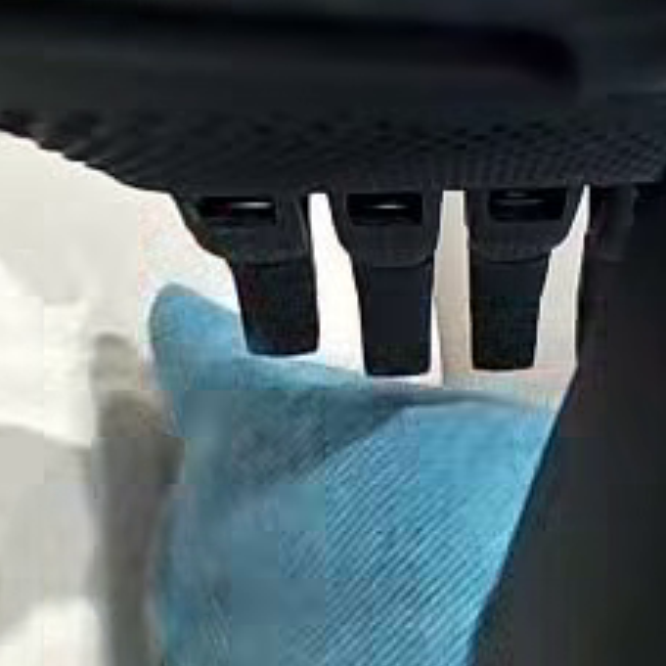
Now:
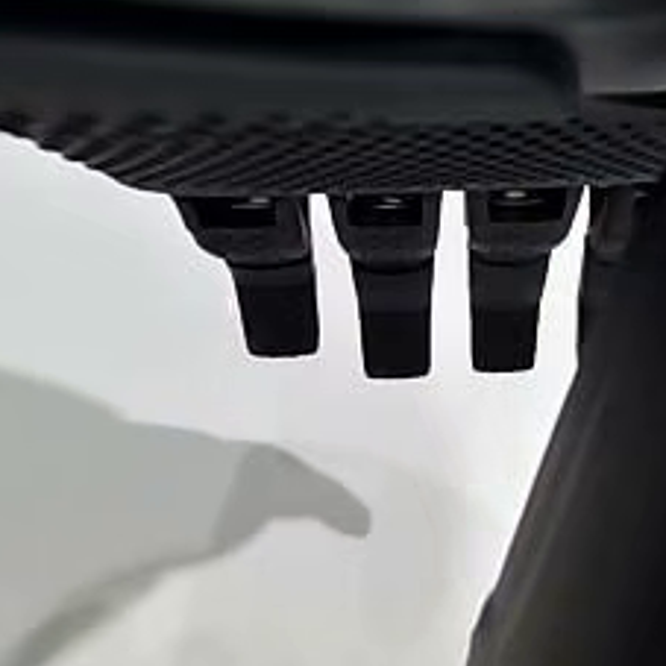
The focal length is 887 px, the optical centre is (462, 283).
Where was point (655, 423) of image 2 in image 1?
on the gripper
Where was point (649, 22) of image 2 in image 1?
on the gripper
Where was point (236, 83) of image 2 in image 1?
on the gripper
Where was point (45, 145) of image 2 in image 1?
on the gripper
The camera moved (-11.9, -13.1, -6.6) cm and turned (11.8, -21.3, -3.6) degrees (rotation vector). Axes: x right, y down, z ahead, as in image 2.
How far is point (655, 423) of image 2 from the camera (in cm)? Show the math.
Same point in image 1: it moves with the camera, so can't triangulate
Depth: about 6.8 cm
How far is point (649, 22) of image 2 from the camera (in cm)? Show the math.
Same point in image 1: it moves with the camera, so can't triangulate
Depth: about 6.2 cm
